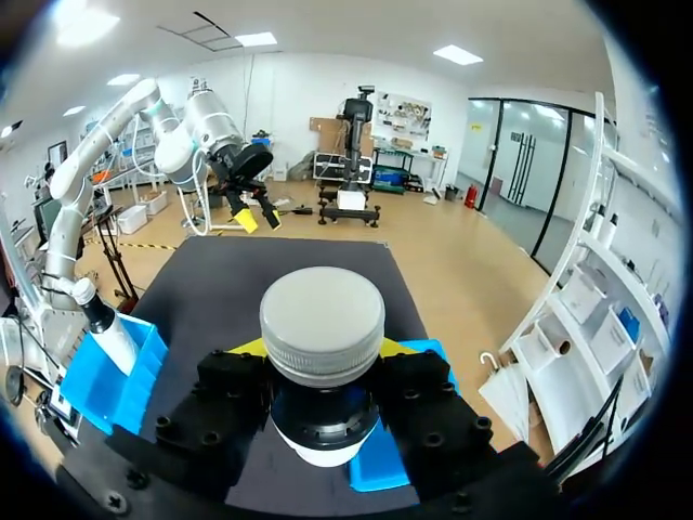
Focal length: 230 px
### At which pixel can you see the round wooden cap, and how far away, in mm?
not in this picture

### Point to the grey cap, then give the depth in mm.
(x=322, y=324), 61 mm

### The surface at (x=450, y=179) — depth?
4335 mm

